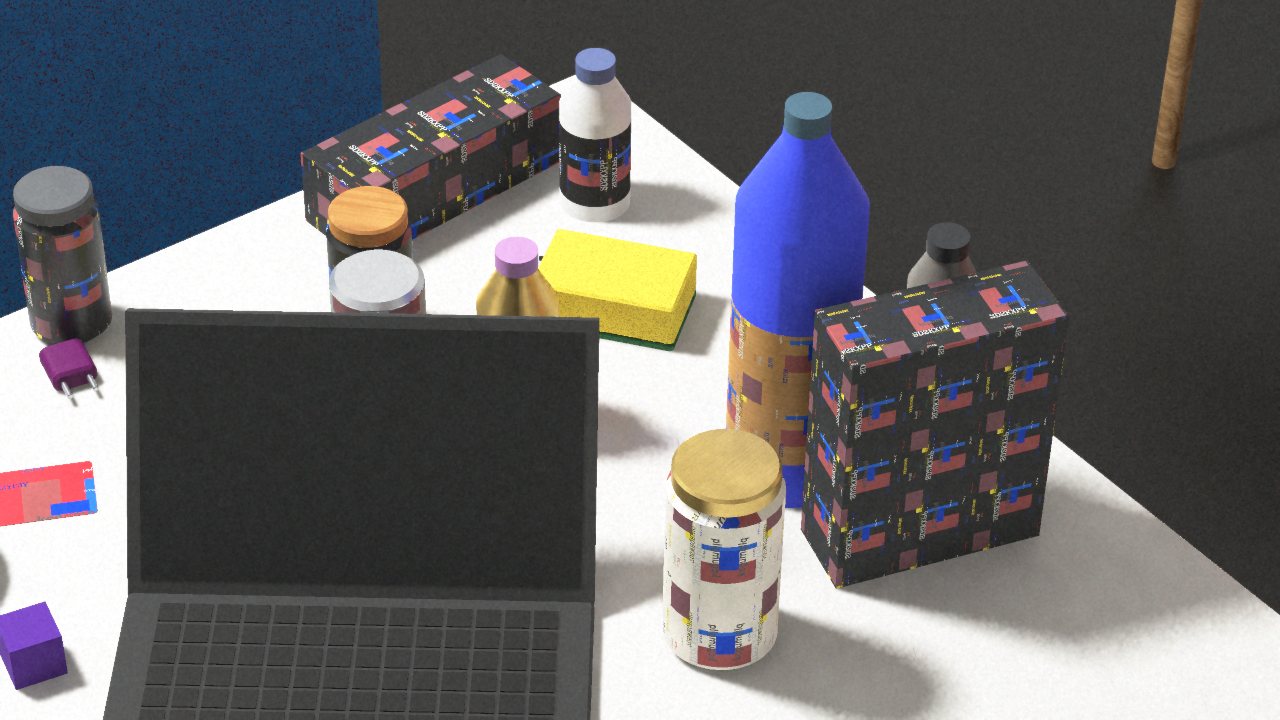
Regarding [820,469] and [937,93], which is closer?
[820,469]

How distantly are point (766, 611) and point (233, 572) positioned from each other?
1.166 feet

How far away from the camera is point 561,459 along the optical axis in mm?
2002

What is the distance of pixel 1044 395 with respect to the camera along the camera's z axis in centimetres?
199.9

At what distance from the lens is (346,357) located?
199.2 cm

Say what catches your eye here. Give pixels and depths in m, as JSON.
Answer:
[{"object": "laptop", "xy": [358, 516], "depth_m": 2.009}, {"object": "bottle", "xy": [790, 277], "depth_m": 1.973}]

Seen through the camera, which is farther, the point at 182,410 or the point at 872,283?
the point at 872,283

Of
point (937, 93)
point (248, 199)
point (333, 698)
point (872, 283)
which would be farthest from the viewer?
point (937, 93)

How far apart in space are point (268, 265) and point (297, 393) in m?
0.324

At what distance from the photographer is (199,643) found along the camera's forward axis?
6.511ft

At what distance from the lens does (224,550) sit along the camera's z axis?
6.605 feet

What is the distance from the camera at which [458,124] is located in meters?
2.327

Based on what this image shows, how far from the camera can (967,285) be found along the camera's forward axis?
198.1 cm

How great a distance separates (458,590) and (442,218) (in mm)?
414

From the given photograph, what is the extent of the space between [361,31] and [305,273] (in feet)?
1.848

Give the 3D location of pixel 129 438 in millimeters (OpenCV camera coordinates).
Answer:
(-336, 52, 2002)

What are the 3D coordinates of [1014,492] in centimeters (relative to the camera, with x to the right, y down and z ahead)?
(25.2, 8.9, 204.9)

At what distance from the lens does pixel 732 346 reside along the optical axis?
205.3 cm
